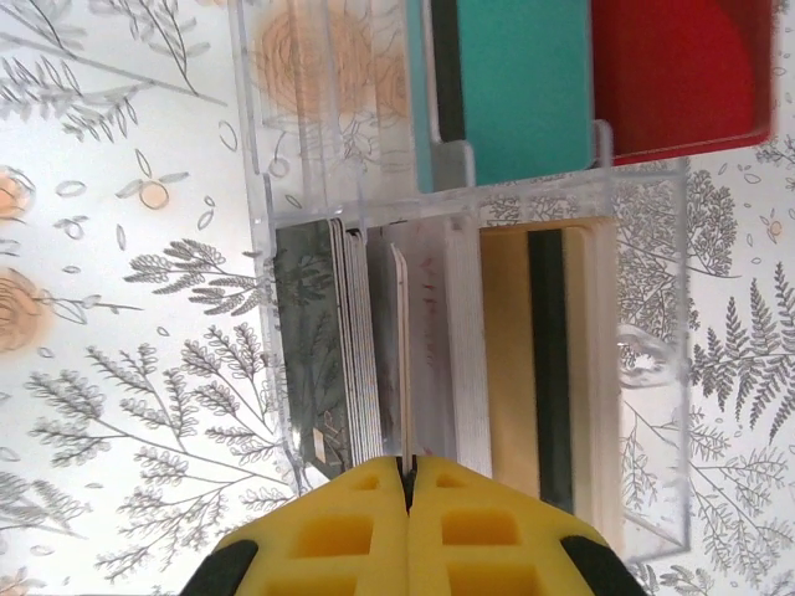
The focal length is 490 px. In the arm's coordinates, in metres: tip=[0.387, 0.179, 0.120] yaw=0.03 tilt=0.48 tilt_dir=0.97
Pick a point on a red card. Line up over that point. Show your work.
Red card: at (677, 75)
Spot straight below the gripper: (354, 412)
Gap right in the image ≈ 0.066 m
Gap up in the image ≈ 0.084 m
Image right, in the arm's axes = (cos(yaw), sin(yaw)) = (cos(0.03), sin(0.03)) = (1.000, 0.030)
Image up, in the arm's axes = (-sin(yaw), cos(yaw)) = (-0.030, 1.000)
Move = gap right × image right + gap up × image up = 0.066 × (1.000, 0.030) + 0.084 × (-0.030, 1.000) = (0.063, 0.086) m
Goal = tip + move = (0.387, 0.179) + (0.063, 0.086) = (0.450, 0.265) m
Distance to move = √(0.063² + 0.086²) = 0.107 m
Lined up already (within 0.02 m)? 0.107 ≥ 0.02, so no
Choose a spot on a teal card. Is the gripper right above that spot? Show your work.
Teal card: at (522, 88)
Spot straight below the gripper: (354, 412)
Gap right in the image ≈ 0.040 m
Gap up in the image ≈ 0.087 m
Image right, in the arm's axes = (cos(yaw), sin(yaw)) = (cos(0.03), sin(0.03)) = (1.000, 0.030)
Image up, in the arm's axes = (-sin(yaw), cos(yaw)) = (-0.030, 1.000)
Move = gap right × image right + gap up × image up = 0.040 × (1.000, 0.030) + 0.087 × (-0.030, 1.000) = (0.037, 0.088) m
Goal = tip + move = (0.387, 0.179) + (0.037, 0.088) = (0.424, 0.267) m
Distance to move = √(0.037² + 0.088²) = 0.095 m
Lined up (within 0.02 m)? 0.095 ≥ 0.02, so no
